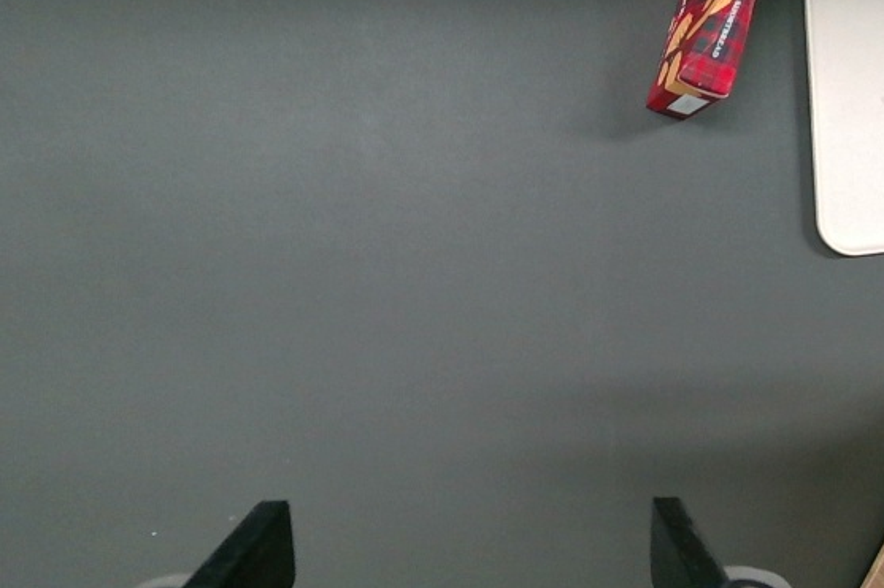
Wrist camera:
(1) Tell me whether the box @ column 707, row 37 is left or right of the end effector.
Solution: Right, judging by the image.
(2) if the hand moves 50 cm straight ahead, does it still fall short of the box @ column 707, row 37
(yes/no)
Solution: no
